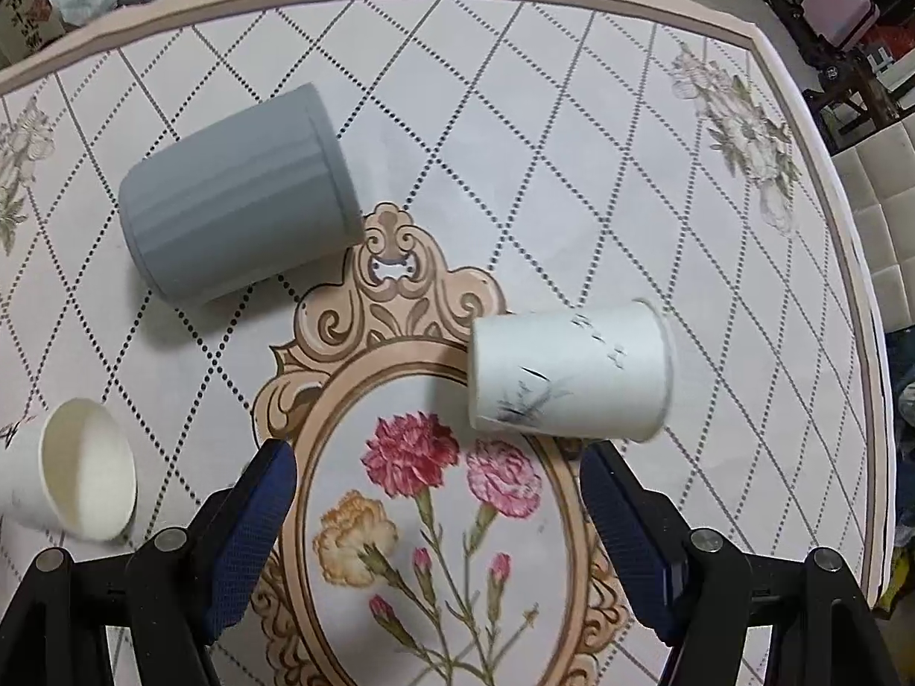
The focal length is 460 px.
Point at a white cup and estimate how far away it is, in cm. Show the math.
Location: (562, 372)
Opposite edges: (570, 310), (570, 436)
Size in pixels = 436 − 310 = 126 px
Actual size ≈ 5.6 cm
Distance = focal length × actual size / size in pixels = 460 × 5.6 / 126 = 20.4 cm
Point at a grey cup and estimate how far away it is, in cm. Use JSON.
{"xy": [252, 197], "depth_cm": 16.8}
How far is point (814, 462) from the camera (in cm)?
26.4
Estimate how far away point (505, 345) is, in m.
0.193
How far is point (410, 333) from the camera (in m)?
0.241
